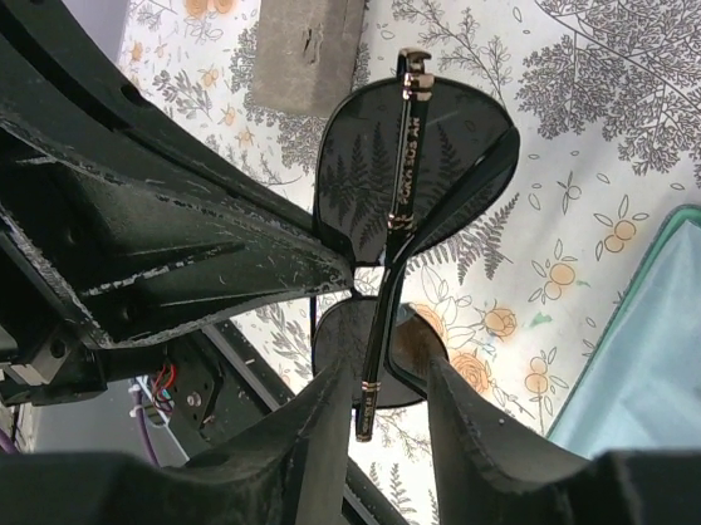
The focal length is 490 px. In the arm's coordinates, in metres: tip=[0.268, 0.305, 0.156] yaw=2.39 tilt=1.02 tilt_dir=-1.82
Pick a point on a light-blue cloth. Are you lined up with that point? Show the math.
Light-blue cloth: pixel (686, 367)
Where the gripper would land, going straight down: (554, 334)
Offset right in the image ≈ 0.063 m
Offset up in the image ≈ -0.011 m
Image right, in the arm's axes = (cos(yaw), sin(yaw)) = (cos(2.39), sin(2.39)) = (-0.731, 0.683)
Image up, in the arm's axes = (-sin(yaw), cos(yaw)) = (-0.683, -0.731)
Move = offset right · image right + offset up · image up = 0.063 · (-0.731, 0.683) + (-0.011) · (-0.683, -0.731) = (-0.039, 0.051) m
Goal = tip + move = (0.268, 0.305) + (-0.039, 0.051) = (0.229, 0.356) m
Length of the move = √((-0.039)² + 0.051²) = 0.064 m
Lined up (within 0.02 m)? 0.064 ≥ 0.02, so no
